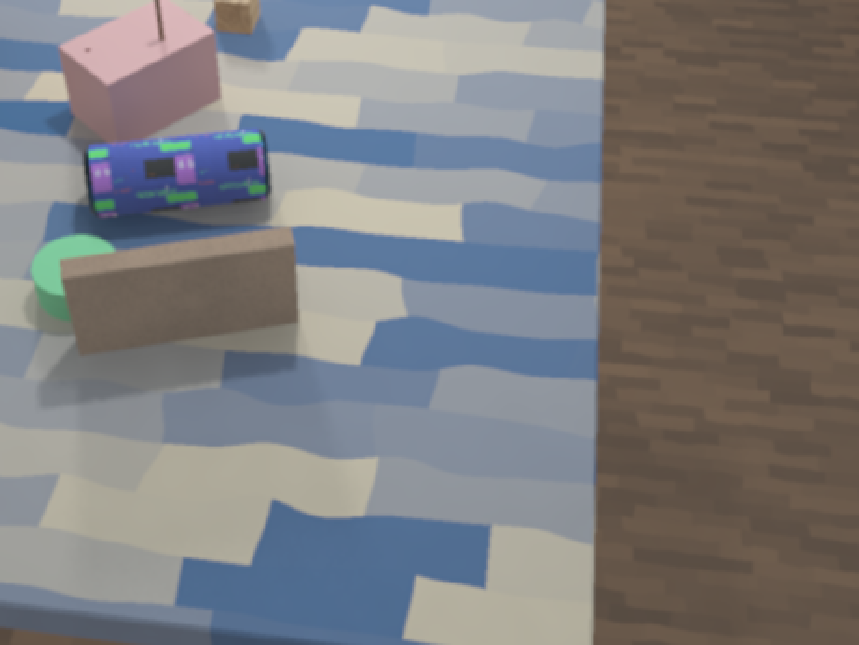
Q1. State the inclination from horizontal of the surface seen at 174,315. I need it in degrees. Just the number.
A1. 90

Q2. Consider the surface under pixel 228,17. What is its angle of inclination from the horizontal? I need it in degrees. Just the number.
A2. 90

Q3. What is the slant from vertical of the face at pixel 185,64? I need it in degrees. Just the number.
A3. 0

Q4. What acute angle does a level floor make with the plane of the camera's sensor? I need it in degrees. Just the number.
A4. 43

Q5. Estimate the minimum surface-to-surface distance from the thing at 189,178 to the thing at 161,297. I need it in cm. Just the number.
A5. 9.6

